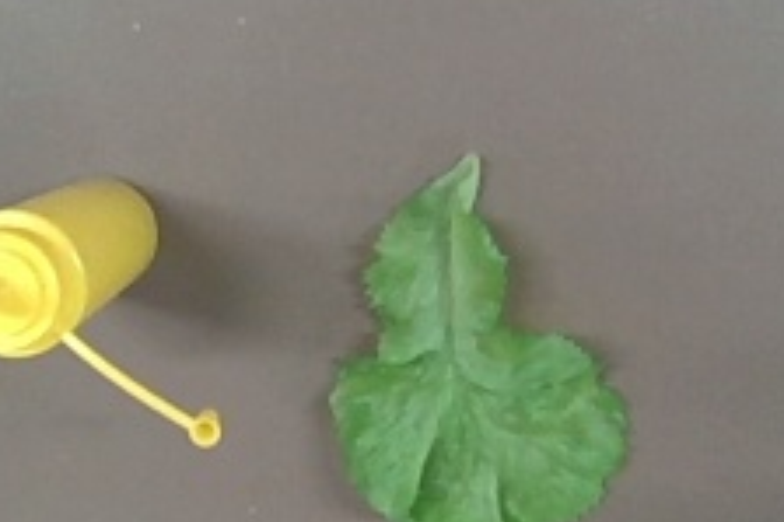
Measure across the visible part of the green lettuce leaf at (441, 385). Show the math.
Actual span ≈ 9.1 cm
Opposite edges: (341, 446), (530, 333)
Span in pixels = √((530 - 341)² + (446 - 333)²) = 220 px
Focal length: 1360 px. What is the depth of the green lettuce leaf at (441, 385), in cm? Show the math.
Depth = focal length · actual span / span in pixels = 1360 · 9.1 / 220 = 56.3 cm
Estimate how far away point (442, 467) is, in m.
0.569
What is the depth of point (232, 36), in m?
0.551
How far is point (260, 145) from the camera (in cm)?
55.9
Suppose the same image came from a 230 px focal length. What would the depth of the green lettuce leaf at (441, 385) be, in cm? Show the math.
Depth = focal length · actual span / span in pixels = 230 · 9.1 / 220 = 9.5 cm
